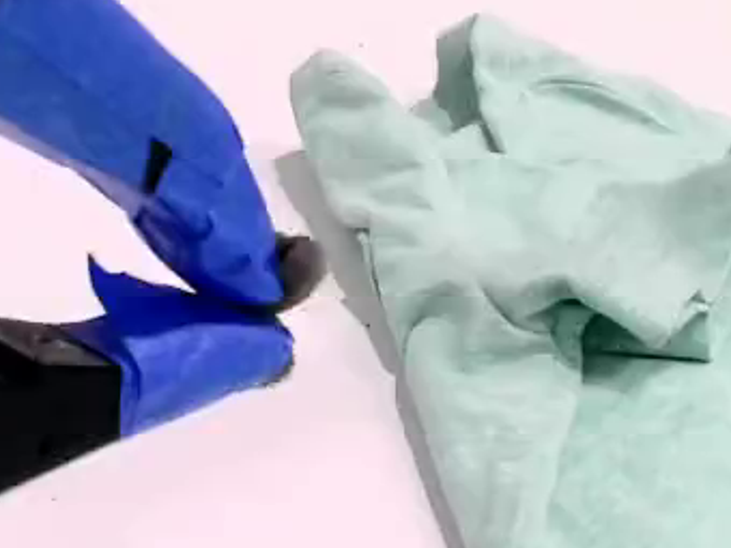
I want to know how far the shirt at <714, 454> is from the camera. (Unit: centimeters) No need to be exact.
13 centimeters from the camera.

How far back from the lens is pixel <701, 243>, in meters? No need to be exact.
Pixel <701, 243> sits about 0.17 meters away.

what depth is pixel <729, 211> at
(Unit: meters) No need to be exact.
0.18 meters, roughly.

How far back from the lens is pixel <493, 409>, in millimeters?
Around 139 millimeters.

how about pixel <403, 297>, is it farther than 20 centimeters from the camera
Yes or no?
No.

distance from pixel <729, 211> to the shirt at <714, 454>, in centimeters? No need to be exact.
6 centimeters or so.

